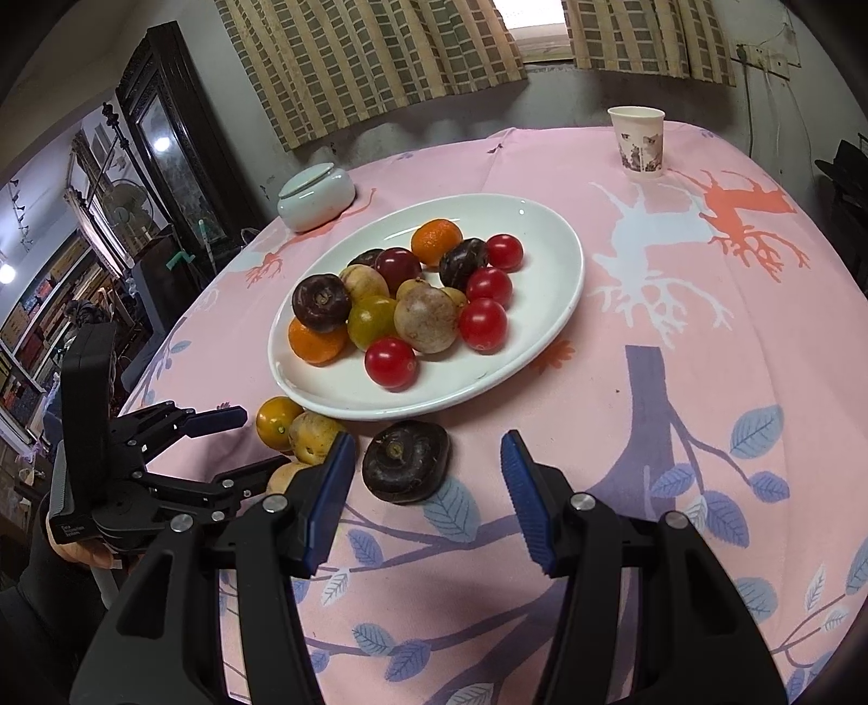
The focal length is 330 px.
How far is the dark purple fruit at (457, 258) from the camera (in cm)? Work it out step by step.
Real size ≈ 2.3 cm
Edge pixels: (448, 251), (474, 272)
Size in the image = √((474 − 448)² + (272 − 251)²) = 33 px
Depth = focal length × real size / size in the image = 330 × 2.3 / 33 = 23.0 cm
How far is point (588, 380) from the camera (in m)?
0.18
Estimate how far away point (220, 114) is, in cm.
99.4
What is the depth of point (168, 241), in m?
1.39
